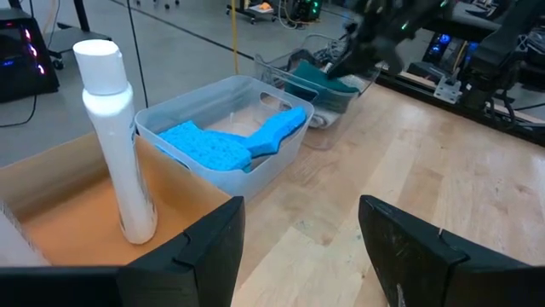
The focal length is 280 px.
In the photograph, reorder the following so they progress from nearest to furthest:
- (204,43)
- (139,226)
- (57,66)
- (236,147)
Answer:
(139,226)
(236,147)
(57,66)
(204,43)

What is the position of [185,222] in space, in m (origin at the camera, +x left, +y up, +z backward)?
(0.096, -0.071, -0.295)

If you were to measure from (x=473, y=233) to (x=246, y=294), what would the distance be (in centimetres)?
30.2

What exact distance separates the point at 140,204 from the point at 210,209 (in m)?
0.063

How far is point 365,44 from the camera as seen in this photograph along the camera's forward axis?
429 millimetres

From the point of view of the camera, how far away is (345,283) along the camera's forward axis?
0.272m

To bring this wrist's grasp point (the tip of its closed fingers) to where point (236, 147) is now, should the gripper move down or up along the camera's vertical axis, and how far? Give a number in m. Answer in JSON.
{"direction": "up", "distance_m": 0.029}

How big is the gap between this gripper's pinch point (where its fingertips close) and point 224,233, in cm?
4.0

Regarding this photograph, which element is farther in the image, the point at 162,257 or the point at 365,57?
the point at 365,57

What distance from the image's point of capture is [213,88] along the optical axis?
0.381m

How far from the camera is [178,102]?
0.340 m

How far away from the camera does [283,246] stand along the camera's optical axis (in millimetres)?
294

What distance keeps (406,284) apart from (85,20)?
137.24 inches

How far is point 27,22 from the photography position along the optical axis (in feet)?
5.730

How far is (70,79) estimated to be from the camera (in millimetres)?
2124

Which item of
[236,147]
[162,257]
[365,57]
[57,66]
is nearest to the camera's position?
[162,257]

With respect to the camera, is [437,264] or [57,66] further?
[57,66]

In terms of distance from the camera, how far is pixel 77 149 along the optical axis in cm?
28.8

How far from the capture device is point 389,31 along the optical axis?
40.0cm

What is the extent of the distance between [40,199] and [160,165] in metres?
0.126

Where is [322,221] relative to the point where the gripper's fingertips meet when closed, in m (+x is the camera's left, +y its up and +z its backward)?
(-0.047, -0.059, -0.221)

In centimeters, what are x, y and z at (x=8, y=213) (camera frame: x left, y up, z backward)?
(18.2, -3.9, -18.7)

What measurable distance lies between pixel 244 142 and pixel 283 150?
53mm

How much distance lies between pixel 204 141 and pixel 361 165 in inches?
9.64

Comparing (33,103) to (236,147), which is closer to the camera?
(236,147)

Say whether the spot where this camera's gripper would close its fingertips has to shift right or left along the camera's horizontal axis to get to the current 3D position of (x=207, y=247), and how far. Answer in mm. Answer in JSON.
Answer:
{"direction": "left", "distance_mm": 26}

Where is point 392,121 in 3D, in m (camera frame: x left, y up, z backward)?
(-0.240, 0.071, -0.562)
